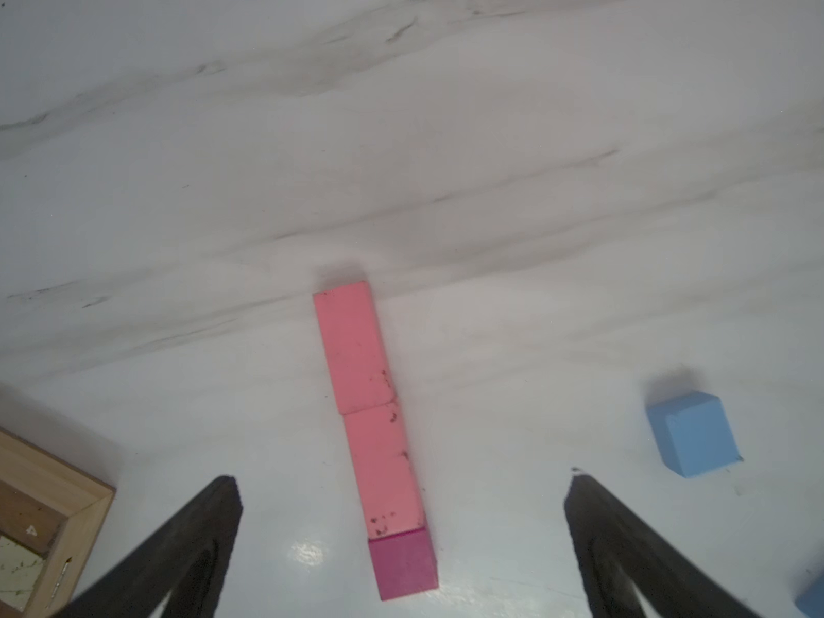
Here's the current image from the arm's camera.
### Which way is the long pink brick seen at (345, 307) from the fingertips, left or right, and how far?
Just about 30 mm to the left.

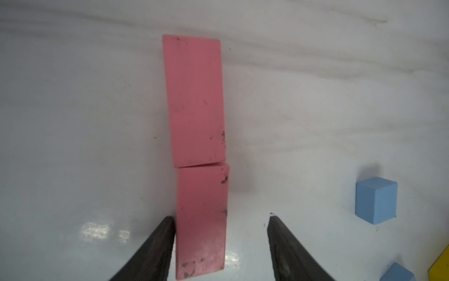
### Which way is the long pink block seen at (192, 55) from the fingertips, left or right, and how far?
Just about 14 mm to the left.

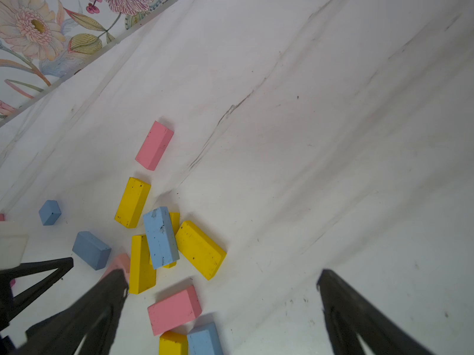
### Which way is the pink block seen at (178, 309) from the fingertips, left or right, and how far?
Just about 48 mm to the left.

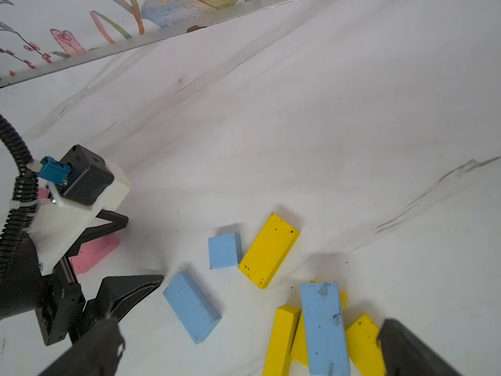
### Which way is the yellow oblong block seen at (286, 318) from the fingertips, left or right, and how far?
Just about 30 mm to the right.

